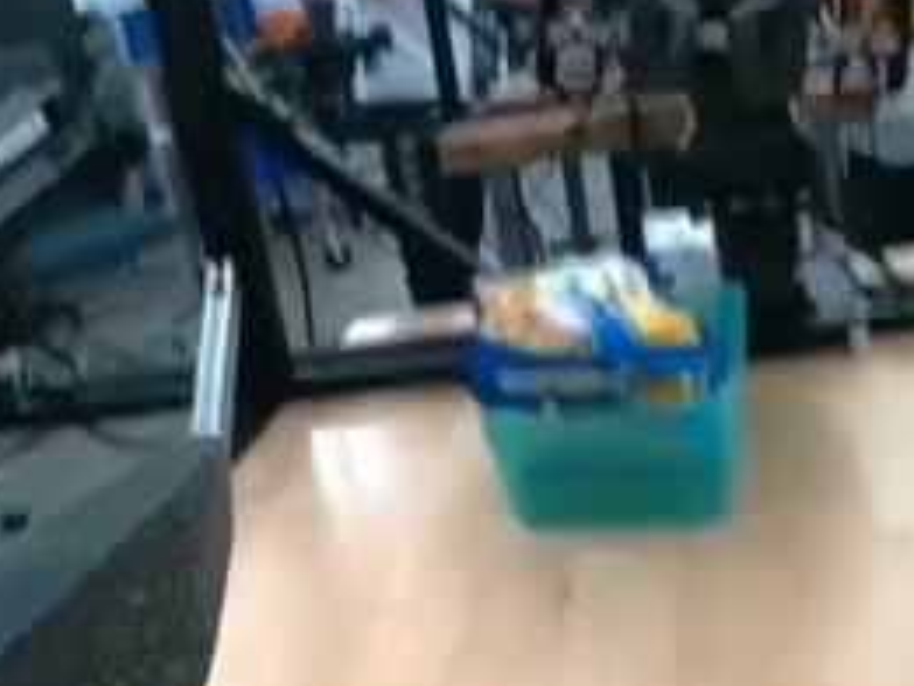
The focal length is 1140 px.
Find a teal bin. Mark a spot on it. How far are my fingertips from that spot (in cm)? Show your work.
Where the fingertips would meet: pixel (582, 493), depth ≈ 10.9 cm
Teal bin: pixel (614, 463), depth ≈ 55.9 cm
Ahead = object depth − fingertip depth = 55.9 − 10.9 = 45.0 cm
Right of the fingertips ≈ 6.0 cm
Down from the fingertips ≈ 6.2 cm
Straight-line distance = √(ahead² + right² + down²) = √(45.0² + 6.0² + 6.2²) = 45.8 cm
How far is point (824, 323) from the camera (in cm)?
74.7
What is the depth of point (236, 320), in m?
0.81
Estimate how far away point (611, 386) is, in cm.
54.7
